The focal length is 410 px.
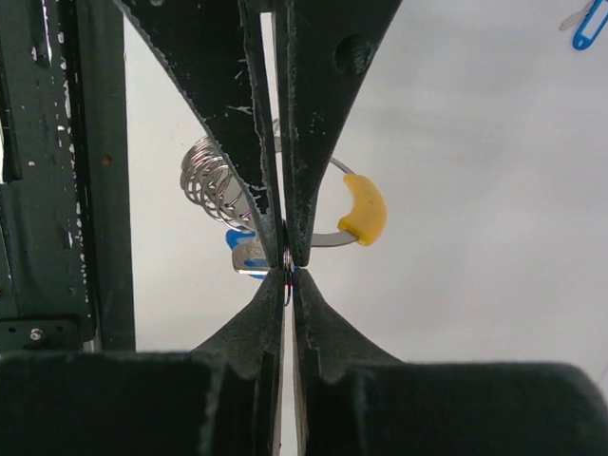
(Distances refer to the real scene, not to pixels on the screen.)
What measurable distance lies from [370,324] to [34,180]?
1.217 ft

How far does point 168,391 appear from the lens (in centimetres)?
3.1

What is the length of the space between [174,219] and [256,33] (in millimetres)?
316

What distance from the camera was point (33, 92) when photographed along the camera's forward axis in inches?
11.51

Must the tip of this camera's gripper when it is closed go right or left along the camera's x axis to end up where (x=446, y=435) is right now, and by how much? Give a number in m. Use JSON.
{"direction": "right", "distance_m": 0.016}

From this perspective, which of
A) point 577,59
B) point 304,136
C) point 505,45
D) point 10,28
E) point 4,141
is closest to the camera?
point 304,136

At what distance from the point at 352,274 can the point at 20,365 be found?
0.420 meters

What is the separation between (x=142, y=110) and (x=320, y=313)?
27.8cm

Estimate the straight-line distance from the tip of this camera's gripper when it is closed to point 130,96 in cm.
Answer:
23.7

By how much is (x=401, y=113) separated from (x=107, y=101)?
0.248 metres

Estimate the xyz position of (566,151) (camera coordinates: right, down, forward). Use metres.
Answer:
(0.277, -0.081, 0.435)

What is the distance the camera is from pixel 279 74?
0.267ft

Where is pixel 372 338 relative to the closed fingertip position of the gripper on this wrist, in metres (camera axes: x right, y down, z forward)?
(0.089, 0.118, 0.351)

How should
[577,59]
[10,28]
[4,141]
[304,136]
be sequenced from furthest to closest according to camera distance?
[577,59] → [4,141] → [10,28] → [304,136]

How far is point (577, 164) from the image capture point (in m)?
0.447

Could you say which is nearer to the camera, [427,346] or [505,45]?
[505,45]

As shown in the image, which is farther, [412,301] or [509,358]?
[509,358]

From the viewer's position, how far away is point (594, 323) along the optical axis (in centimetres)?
58.9

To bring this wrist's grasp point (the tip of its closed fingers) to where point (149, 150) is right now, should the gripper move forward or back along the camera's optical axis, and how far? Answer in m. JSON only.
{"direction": "forward", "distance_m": 0.183}

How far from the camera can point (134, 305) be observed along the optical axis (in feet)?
1.310

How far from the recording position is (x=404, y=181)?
0.405 meters

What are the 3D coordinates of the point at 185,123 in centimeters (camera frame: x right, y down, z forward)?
(-9.6, -8.5, 33.0)

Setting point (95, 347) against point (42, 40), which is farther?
point (95, 347)

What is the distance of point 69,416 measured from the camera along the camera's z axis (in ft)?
0.099

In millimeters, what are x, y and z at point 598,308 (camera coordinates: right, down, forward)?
(410, 112, 576)

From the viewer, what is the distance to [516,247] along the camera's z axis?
1.589 ft

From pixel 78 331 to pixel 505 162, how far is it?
465 millimetres
